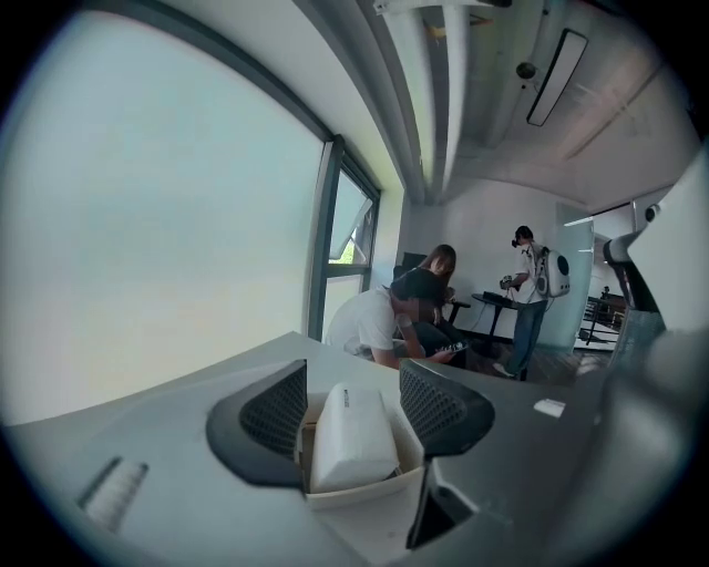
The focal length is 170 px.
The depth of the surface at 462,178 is 80.8 inches.
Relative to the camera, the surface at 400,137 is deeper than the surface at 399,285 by 9.3 inches.
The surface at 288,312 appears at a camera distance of 36.3 inches.
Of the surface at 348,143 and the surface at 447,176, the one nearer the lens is the surface at 348,143.
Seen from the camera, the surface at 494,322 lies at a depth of 70.6 inches.
